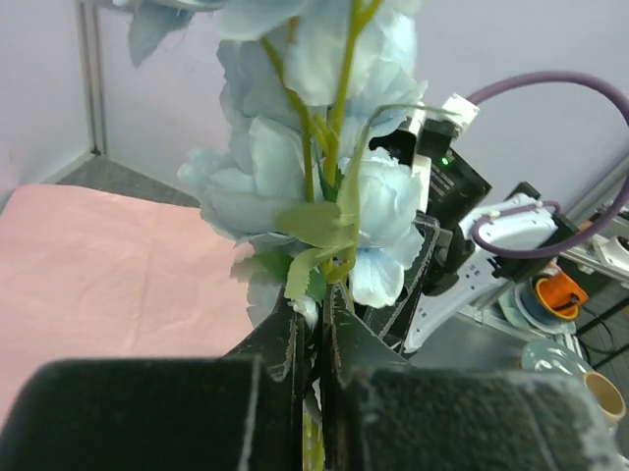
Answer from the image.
Please tell me the depth of the blooms @ (295, 167) as seen from the camera. Give it in m.
Answer: 0.141 m
Looking at this photo, what's the depth of the spot at pixel (200, 245) (m)?
Answer: 0.822 m
the depth at the spot at pixel (264, 132) (m)?
Answer: 0.139 m
What depth does the camera see the spot at pixel (124, 57) at (m)?
Answer: 0.780 m
What is the depth value of the spot at pixel (535, 209) (m)?
Answer: 0.468 m
Checking: how far is the spot at pixel (506, 331) from my camera right now (m)?
Answer: 0.941 m
